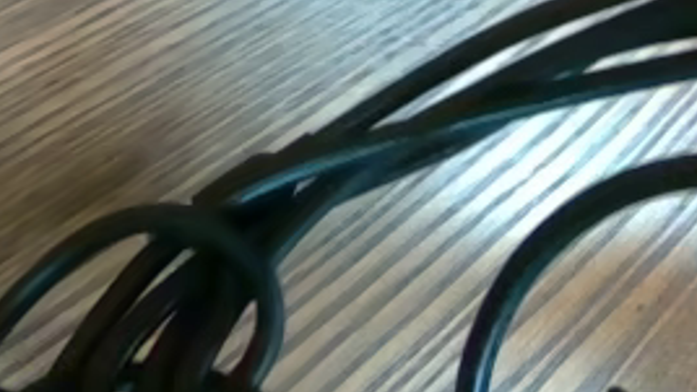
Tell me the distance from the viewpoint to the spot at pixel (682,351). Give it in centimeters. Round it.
31 centimeters

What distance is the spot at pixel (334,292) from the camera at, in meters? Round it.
0.22 meters

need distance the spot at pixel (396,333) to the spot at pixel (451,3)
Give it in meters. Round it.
0.09 meters

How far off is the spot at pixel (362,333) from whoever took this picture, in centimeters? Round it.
22 centimeters

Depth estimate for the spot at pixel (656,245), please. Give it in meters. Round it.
0.30 meters

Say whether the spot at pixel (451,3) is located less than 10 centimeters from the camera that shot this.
No

